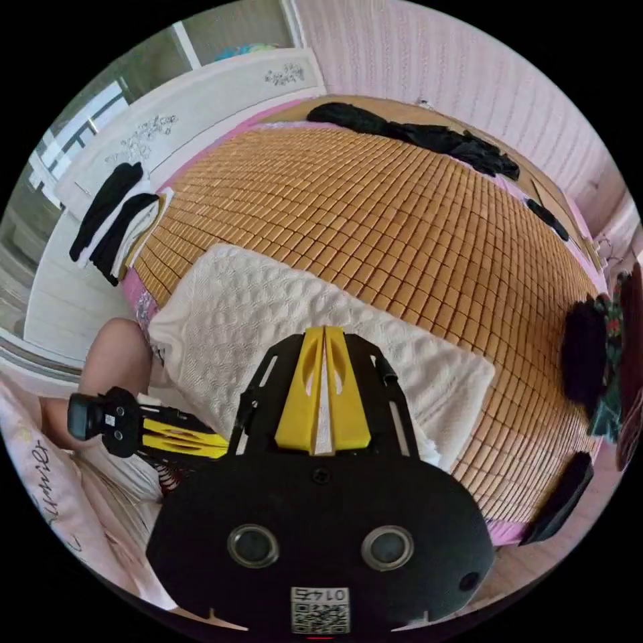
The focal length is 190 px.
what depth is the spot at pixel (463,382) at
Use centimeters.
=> 18.5
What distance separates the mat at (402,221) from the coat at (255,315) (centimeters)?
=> 35.2
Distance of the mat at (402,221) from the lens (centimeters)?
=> 34.6
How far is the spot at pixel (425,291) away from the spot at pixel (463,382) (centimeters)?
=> 17.2
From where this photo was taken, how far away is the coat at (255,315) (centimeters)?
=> 29.1
